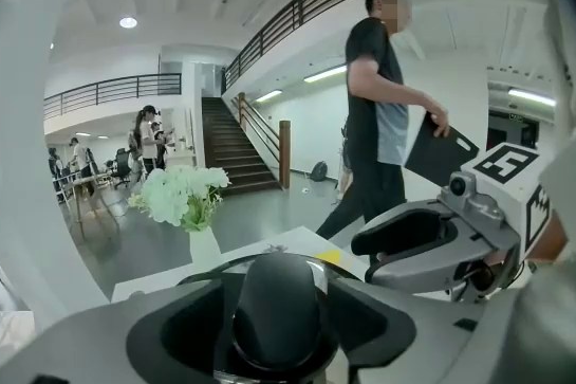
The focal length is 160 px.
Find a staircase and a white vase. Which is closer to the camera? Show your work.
Staircase: pixel (227, 147), depth ~ 347.1 cm
White vase: pixel (204, 249), depth ~ 34.4 cm
Comparison: 34.4 < 347.1
Closer to the camera: white vase
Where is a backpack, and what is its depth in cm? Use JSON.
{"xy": [319, 171], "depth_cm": 364.3}
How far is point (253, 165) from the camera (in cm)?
328.9
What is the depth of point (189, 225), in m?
0.29
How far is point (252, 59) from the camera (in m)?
3.27
